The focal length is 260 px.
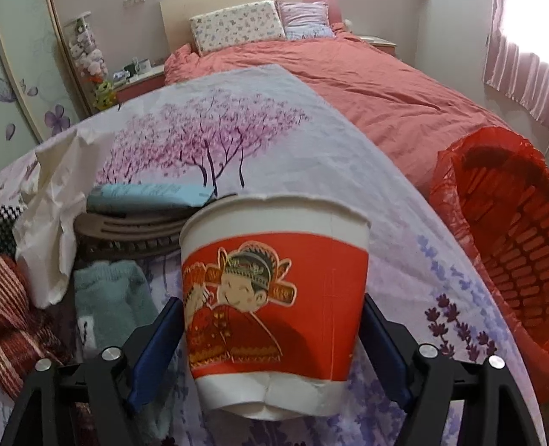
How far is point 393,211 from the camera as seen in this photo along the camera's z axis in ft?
0.504

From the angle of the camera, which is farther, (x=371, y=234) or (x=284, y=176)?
(x=284, y=176)

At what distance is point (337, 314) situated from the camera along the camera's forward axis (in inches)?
3.39

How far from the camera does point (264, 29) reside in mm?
1584

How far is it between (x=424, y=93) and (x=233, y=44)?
4.443 feet

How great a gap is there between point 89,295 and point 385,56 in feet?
6.068

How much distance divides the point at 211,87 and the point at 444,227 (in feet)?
1.105

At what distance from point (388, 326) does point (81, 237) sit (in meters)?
0.157

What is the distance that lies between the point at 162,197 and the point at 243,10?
2.082 metres

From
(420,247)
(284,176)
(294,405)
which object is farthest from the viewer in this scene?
(284,176)

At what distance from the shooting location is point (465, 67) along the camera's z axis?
174.8 cm

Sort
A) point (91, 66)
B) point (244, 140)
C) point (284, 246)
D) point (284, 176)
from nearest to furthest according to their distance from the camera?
point (284, 246), point (284, 176), point (244, 140), point (91, 66)

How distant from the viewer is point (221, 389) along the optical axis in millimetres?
74

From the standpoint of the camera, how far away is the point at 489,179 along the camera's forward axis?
0.252 meters

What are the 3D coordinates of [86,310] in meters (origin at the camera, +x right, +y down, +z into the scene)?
(-0.090, 0.041, 0.097)

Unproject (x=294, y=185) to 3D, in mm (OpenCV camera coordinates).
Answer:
(14, -26, 177)

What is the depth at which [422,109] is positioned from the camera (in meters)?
0.816

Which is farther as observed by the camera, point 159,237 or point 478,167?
point 478,167

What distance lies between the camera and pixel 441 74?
6.888 feet

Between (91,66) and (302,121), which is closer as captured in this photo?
(302,121)

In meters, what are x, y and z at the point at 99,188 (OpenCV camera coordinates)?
(-0.129, -0.026, 0.162)

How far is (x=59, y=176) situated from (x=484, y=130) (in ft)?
1.257

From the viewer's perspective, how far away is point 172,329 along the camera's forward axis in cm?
9.4
